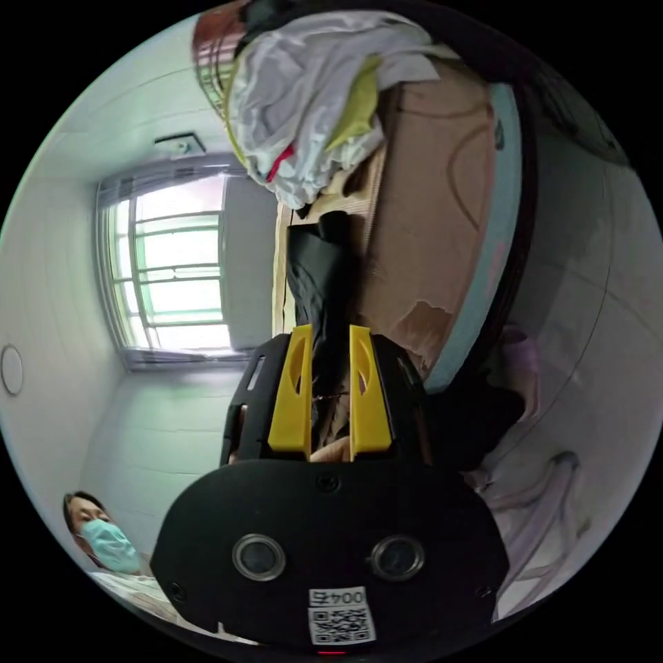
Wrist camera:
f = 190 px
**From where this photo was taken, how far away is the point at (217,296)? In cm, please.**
That's 259.4 cm.

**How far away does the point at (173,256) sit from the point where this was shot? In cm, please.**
The depth is 205.8 cm.

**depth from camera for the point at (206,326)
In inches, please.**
Around 108.9 in.

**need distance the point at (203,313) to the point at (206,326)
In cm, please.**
About 22.9 cm.

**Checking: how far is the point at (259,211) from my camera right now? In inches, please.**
It's about 81.0 in away.

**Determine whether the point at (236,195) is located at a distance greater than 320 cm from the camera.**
No

